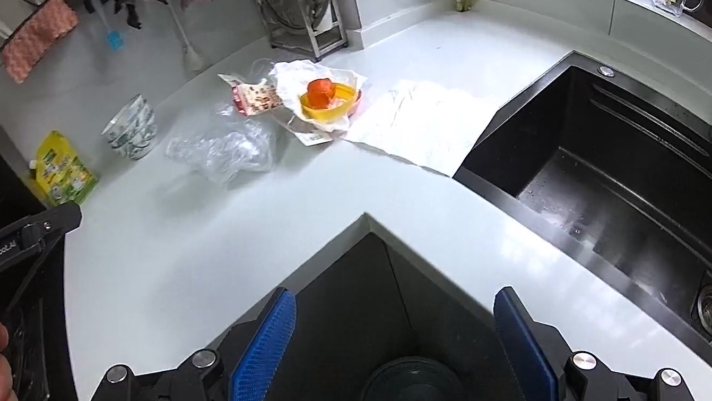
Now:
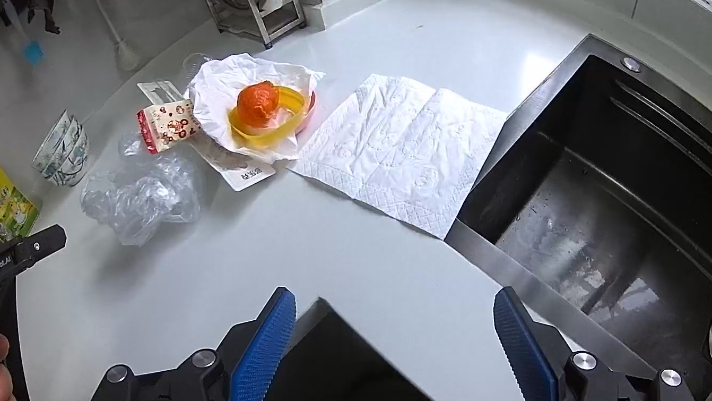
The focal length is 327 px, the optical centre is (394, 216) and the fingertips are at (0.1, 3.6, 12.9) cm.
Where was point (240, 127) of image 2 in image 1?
[308, 106]
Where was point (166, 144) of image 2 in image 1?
[254, 111]
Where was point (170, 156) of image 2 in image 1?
[255, 120]
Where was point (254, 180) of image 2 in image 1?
[319, 141]
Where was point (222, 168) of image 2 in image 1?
[295, 131]
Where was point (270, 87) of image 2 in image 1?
[330, 82]
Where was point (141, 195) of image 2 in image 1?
[231, 144]
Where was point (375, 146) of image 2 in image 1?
[405, 124]
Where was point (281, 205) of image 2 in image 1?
[337, 160]
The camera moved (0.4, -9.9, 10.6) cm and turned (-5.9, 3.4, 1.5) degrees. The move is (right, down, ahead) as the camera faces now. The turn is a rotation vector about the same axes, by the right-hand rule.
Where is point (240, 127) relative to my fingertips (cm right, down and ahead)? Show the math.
In image 1: (308, 106)
Lens distortion: large, but it mostly cancels out here
Without the rotation = (308, 106) rotated by (5.9, -3.4, -1.5) degrees = (279, 67)
Parallax in y = 67 - 127 = -60 px
Pixels from centre = 67 - 216 = -149 px
Depth = (focal length × move down - pixels from centre × move ahead) / parallax = (327 × (-9.9) - (-149) × 10.6) / (-60) = (-3237.3 - (-1579.4)) / (-60) = -1657.9 / (-60) = 27.6 cm
Right of the camera ≈ -14.5 cm
Down from the camera ≈ -8.4 cm
From the fingertips = (right, down, depth) - fingertips = (-14.5, -8.4, 27.6) - (0.1, 3.6, 12.9) = (-14.6, -12.0, 14.7) cm
Would the fingertips close on that exact spot? no
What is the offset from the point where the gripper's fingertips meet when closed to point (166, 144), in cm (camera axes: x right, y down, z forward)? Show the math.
In image 1: (254, 111)
Lens distortion: large, but it mostly cancels out here
Without the rotation = (254, 111) rotated by (5.9, -3.4, -1.5) degrees = (221, 73)
Parallax in y = 73 - 144 = -71 px
Pixels from centre = 73 - 216 = -143 px
Depth = (focal length × move down - pixels from centre × move ahead) / parallax = (327 × (-9.9) - (-143) × 10.6) / (-71) = (-3237.3 - (-1515.8)) / (-71) = -1721.5 / (-71) = 24.2 cm
Right of the camera ≈ -20.9 cm
Down from the camera ≈ -6.6 cm
From the fingertips = (right, down, depth) - fingertips = (-20.9, -6.6, 24.2) - (0.1, 3.6, 12.9) = (-21.0, -10.2, 11.3) cm
Would the fingertips close on that exact spot? no
